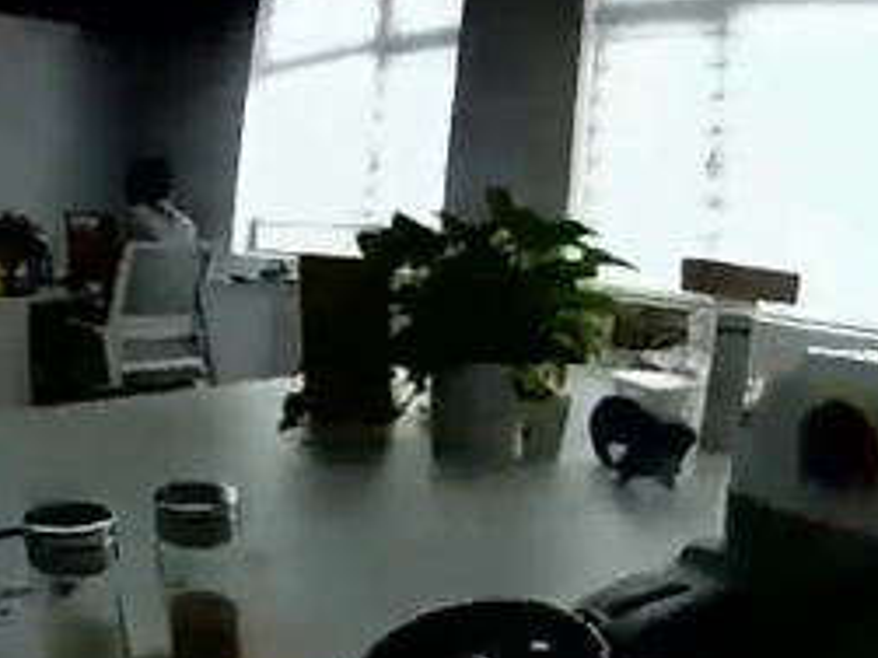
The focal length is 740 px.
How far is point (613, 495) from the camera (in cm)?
91.3
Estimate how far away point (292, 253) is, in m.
3.984
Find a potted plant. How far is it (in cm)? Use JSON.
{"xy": [498, 302], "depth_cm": 97.9}
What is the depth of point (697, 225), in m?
2.564
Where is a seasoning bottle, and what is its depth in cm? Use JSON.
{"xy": [197, 512], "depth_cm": 40.8}
